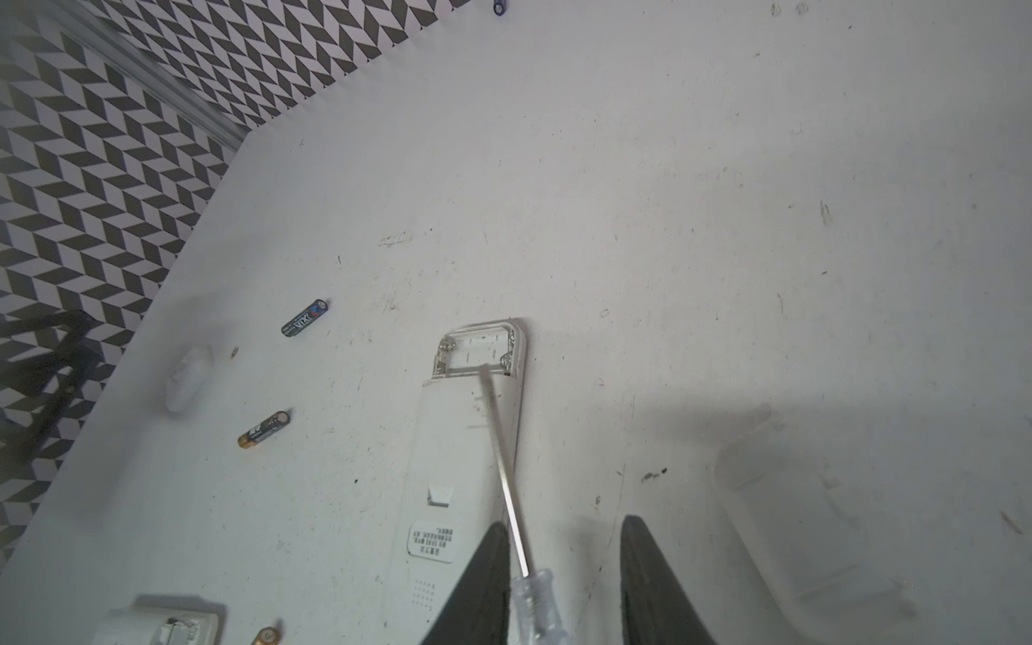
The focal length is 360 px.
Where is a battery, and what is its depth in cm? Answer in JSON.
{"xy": [317, 307], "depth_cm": 28.2}
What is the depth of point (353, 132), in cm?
40.3
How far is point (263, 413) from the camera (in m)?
0.274
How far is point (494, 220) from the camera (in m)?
0.230
